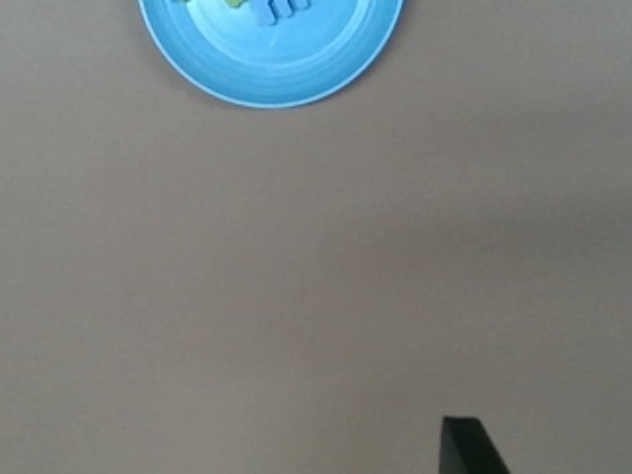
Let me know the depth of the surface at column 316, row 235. 62.1 centimeters
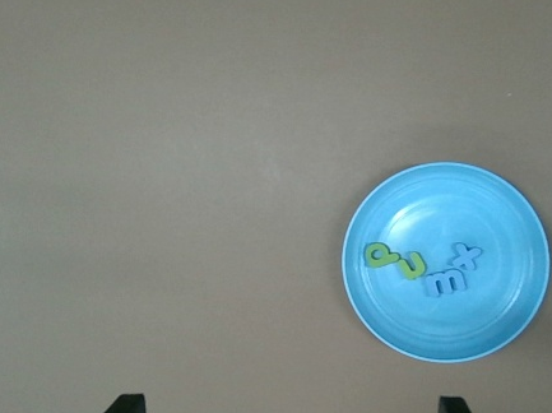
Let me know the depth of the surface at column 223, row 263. 56.6 centimeters
